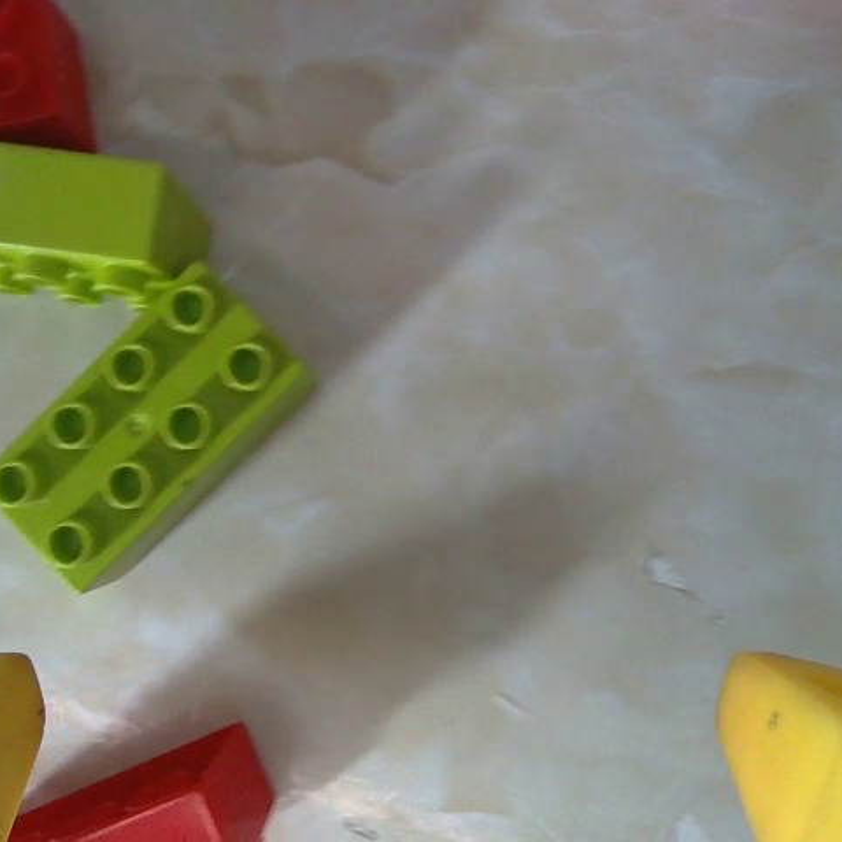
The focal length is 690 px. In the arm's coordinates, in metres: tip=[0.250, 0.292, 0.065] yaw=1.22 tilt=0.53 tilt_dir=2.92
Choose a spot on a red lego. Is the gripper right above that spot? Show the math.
Red lego: pixel (207, 790)
Spot straight below the gripper: (399, 610)
Error right in the image ~ -0.033 m
Error up in the image ~ -0.027 m
Image right, in the arm's axes = (cos(yaw), sin(yaw)) = (cos(1.22), sin(1.22)) = (0.344, 0.939)
Image up, in the arm's axes = (-sin(yaw), cos(yaw)) = (-0.939, 0.344)
Move = error right * image right + error up * image up = -0.033 * (0.344, 0.939) + (-0.027) * (-0.939, 0.344) = (0.014, -0.040) m
New position = tip + move = (0.250, 0.292) + (0.014, -0.040) = (0.264, 0.252) m
Distance to move = sqrt(0.014**2 + (-0.040)**2) = 0.042 m
Lined up (within 0.02 m)? 0.042 >= 0.02, so no
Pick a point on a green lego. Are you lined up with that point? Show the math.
Green lego: pixel (20, 218)
Spot straight below the gripper: (399, 610)
Error right in the image ~ -0.067 m
Error up in the image ~ 0.076 m
Image right, in the arm's axes = (cos(yaw), sin(yaw)) = (cos(1.22), sin(1.22)) = (0.344, 0.939)
Image up, in the arm's axes = (-sin(yaw), cos(yaw)) = (-0.939, 0.344)
Move = error right * image right + error up * image up = -0.067 * (0.344, 0.939) + 0.076 * (-0.939, 0.344) = (-0.094, -0.037) m
New position = tip + move = (0.250, 0.292) + (-0.094, -0.037) = (0.156, 0.255) m
Distance to move = sqrt((-0.094)**2 + (-0.037)**2) = 0.101 m
Lined up (within 0.02 m)? 0.101 >= 0.02, so no
